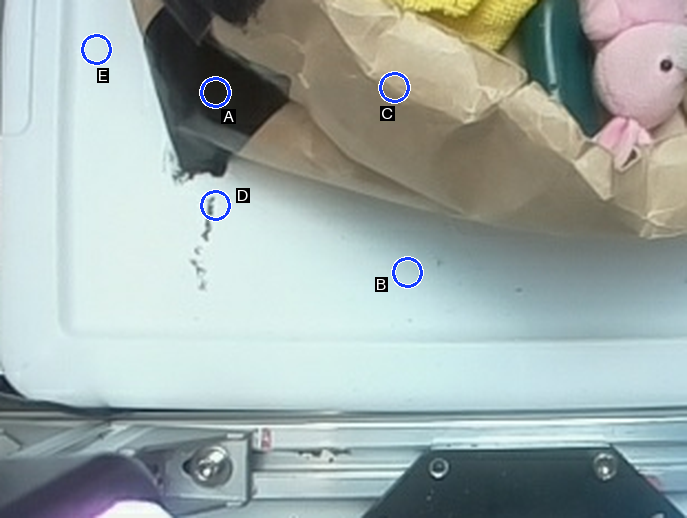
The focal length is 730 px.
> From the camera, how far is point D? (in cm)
28 cm
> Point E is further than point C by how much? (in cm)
12 cm
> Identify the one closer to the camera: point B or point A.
point A
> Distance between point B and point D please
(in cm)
8 cm
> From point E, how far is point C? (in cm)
17 cm
